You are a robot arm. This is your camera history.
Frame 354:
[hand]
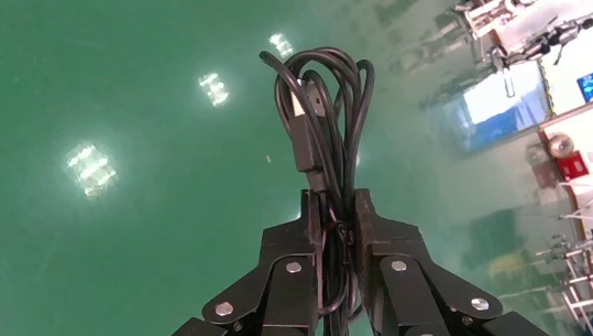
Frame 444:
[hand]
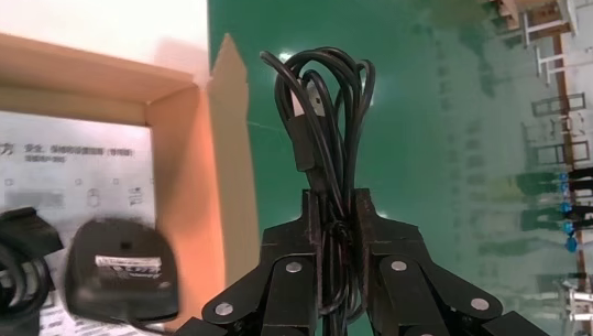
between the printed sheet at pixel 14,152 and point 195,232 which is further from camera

Out of the printed sheet at pixel 14,152 and point 195,232, the one further from the camera is point 195,232.

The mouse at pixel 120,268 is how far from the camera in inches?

From where the picture was taken, the mouse at pixel 120,268 is about 11 in away.

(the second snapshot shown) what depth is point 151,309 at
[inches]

Seen from the camera, point 151,309 lies at a depth of 12 in.

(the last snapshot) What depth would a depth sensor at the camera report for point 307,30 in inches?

From the lens, point 307,30 is about 76 in away.

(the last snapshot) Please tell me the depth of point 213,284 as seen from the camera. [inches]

The estimated depth of point 213,284 from the camera is 12 in.

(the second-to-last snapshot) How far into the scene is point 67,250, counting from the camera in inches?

Along the camera's viewing axis, point 67,250 is 19 in out.

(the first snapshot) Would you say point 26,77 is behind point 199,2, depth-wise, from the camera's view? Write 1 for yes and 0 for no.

0

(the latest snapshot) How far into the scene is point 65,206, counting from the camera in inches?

The z-distance from the camera to point 65,206 is 11 in.

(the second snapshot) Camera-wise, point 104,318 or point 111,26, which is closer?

Measured from the camera, the closer of point 104,318 and point 111,26 is point 104,318.

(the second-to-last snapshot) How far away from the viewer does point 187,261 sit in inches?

The distance from the camera to point 187,261 is 24 in.

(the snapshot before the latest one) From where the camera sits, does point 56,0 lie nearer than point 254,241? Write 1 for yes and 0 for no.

1

